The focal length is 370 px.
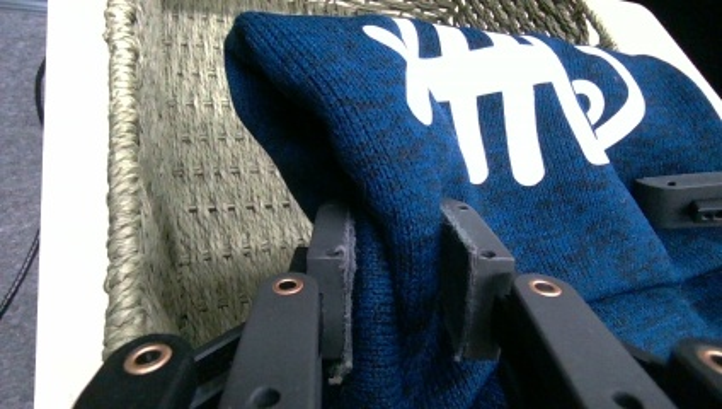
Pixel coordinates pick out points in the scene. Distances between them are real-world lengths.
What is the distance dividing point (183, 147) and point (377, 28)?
0.528ft

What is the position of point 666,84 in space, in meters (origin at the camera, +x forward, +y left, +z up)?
(0.166, -0.139, 0.055)

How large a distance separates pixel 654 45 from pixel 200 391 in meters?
0.736

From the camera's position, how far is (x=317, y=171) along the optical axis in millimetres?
111

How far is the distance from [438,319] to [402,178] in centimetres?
3.7

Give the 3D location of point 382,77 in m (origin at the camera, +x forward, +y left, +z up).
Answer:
(0.093, -0.005, 0.032)

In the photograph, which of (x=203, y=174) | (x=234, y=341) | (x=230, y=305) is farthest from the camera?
(x=203, y=174)

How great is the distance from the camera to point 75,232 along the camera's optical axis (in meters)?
0.189

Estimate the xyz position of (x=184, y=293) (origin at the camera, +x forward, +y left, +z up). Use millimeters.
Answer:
(189, 91, -46)

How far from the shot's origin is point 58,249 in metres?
0.183

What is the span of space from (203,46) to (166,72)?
0.036m

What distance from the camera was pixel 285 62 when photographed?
0.281 ft

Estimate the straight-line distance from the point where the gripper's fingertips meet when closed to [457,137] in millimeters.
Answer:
42

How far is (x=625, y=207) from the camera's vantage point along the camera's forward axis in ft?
0.466

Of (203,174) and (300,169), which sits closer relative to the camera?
(300,169)

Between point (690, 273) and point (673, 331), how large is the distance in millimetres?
36

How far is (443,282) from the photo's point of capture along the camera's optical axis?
91 millimetres

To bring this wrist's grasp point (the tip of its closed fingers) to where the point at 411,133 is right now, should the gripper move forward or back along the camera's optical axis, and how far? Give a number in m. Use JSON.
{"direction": "back", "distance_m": 0.023}

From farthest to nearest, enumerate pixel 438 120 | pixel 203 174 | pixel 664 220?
pixel 203 174
pixel 664 220
pixel 438 120

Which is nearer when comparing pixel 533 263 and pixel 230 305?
pixel 533 263

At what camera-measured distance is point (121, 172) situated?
0.304ft

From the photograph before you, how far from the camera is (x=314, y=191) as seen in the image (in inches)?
4.57

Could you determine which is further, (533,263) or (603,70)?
(603,70)

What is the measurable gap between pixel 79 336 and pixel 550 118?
230mm

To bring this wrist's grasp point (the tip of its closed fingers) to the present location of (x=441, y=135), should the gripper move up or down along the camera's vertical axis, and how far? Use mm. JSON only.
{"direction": "up", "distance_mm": 27}

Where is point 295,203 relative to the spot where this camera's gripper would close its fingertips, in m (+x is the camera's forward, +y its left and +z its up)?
(0.119, 0.051, 0.008)

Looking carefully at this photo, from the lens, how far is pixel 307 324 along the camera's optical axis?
6.0cm
